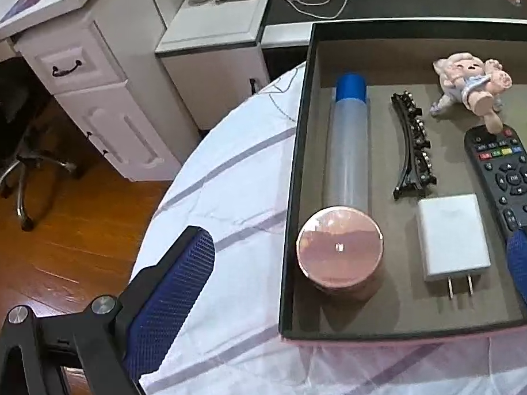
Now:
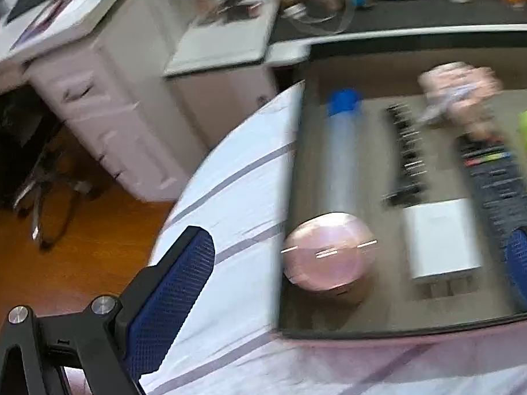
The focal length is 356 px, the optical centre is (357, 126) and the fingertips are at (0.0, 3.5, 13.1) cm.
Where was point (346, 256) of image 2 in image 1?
[358, 251]
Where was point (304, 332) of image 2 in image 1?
[309, 332]
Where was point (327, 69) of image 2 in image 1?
[334, 51]
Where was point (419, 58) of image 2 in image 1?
[429, 46]
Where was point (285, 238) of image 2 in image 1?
[288, 229]
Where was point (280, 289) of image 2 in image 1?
[283, 284]
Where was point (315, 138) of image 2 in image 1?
[321, 124]
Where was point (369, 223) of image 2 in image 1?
[378, 215]
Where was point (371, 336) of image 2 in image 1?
[378, 336]
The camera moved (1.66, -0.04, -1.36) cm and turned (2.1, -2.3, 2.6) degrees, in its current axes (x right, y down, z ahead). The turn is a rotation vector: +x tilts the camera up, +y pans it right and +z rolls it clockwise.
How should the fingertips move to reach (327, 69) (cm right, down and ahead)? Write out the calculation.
In image 1: (334, 51)
Lens distortion: small
Without the rotation = (334, 51) rotated by (-2.1, 2.3, -2.6) degrees = (345, 65)
Shift in x = 345 - 327 = 18 px
Pixels from centre = 345 - 357 = -12 px
Depth = (focal length · move right - pixels from centre · move ahead) / shift = (356 · 1.66 - (-12) · (-1.36)) / 18 = (590.96 - 16.32) / 18 = 574.64 / 18 = 31.9 cm
Right of the camera = (x - centre x) · depth / focal length = (327 - 357) · 31.9 / 356 = -2.7 cm
Down from the camera = (y - centre y) · depth / focal length = (69 - 126) · 31.9 / 356 = -5.1 cm
Offset = (right, down, depth) - fingertips = (-2.7, -5.1, 31.9) - (0.0, 3.5, 13.1) = (-2.7, -8.6, 18.8) cm
Between the fingers? no
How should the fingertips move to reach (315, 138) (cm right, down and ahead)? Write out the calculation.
In image 1: (321, 124)
Lens distortion: small
Without the rotation = (321, 124) rotated by (-2.1, 2.3, -2.6) degrees = (336, 138)
Shift in x = 336 - 315 = 21 px
Pixels from centre = 336 - 357 = -21 px
Depth = (focal length · move right - pixels from centre · move ahead) / shift = (356 · 1.66 - (-21) · (-1.36)) / 21 = (590.96 - 28.56) / 21 = 562.4 / 21 = 26.8 cm
Right of the camera = (x - centre x) · depth / focal length = (315 - 357) · 26.8 / 356 = -3.2 cm
Down from the camera = (y - centre y) · depth / focal length = (138 - 126) · 26.8 / 356 = 0.9 cm
Offset = (right, down, depth) - fingertips = (-3.2, 0.9, 26.8) - (0.0, 3.5, 13.1) = (-3.2, -2.6, 13.7) cm
Between the fingers? no
